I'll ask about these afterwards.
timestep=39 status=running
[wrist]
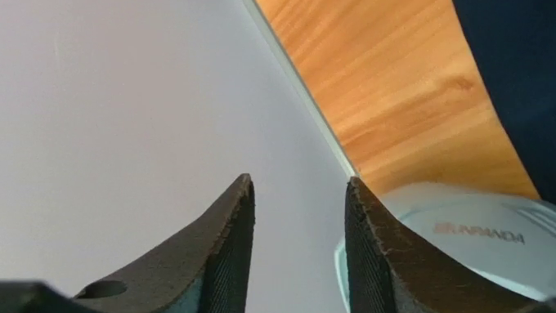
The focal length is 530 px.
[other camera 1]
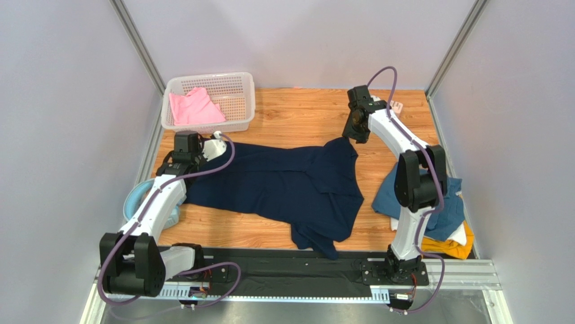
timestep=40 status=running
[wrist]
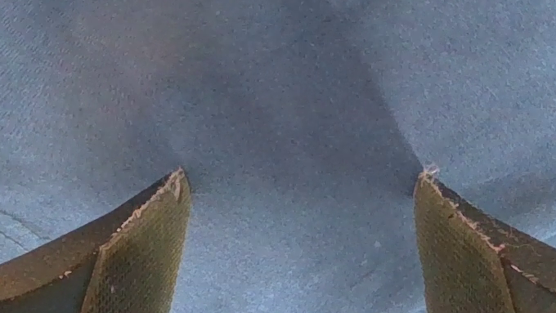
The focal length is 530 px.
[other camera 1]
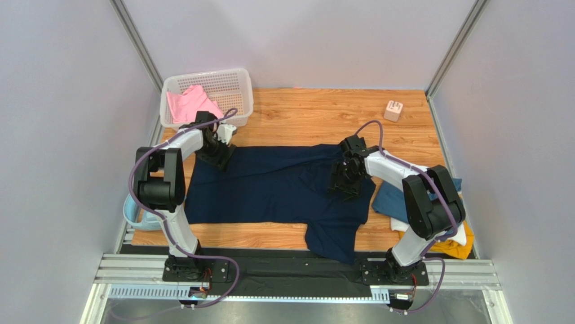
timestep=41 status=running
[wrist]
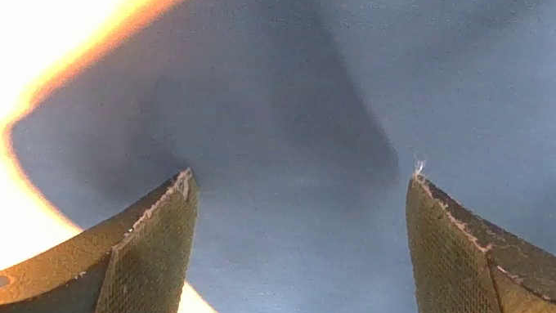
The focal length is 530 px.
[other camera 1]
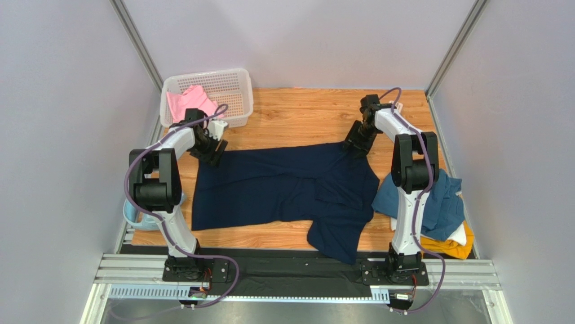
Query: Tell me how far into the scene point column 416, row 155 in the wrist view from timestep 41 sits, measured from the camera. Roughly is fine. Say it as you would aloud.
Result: one hundred fifty-nine millimetres
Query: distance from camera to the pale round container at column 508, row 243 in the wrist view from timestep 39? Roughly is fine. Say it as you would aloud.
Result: two hundred eleven millimetres
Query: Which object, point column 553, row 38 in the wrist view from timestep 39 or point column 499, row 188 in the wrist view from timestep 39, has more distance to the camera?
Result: point column 499, row 188 in the wrist view from timestep 39
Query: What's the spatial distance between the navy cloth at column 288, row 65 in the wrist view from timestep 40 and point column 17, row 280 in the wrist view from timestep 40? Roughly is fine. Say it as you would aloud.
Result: seventy-eight millimetres
